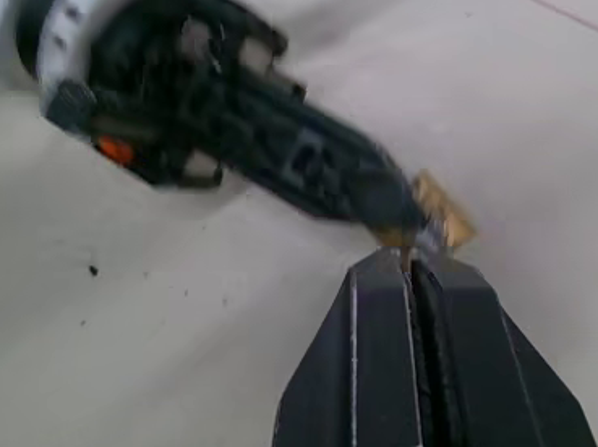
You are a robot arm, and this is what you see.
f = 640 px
Question: What's the camera depth reading for the padlock at 441,211, in cm? Just the number.
Answer: 18.2

Question: Along the viewing direction, how far away is pixel 537,174, in cm? Just the number.
Answer: 22.7

Question: closer one? pixel 397,261 / pixel 193,319
Answer: pixel 397,261

